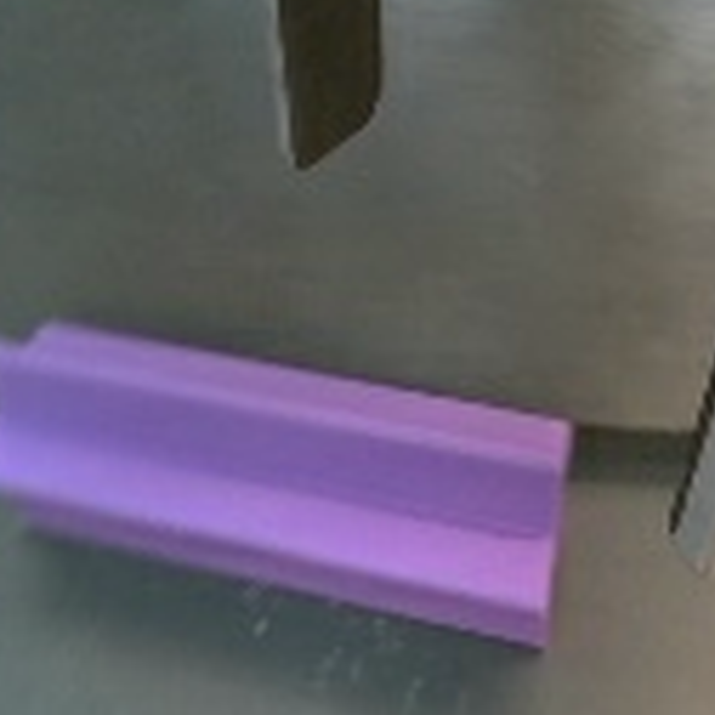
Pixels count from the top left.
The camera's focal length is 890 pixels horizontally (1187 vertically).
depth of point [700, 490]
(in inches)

4.8 in

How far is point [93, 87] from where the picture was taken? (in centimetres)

26.7 cm

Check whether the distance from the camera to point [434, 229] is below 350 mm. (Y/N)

Y

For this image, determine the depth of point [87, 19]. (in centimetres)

26.7 cm

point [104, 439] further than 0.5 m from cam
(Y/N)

N

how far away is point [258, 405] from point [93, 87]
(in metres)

0.098 m

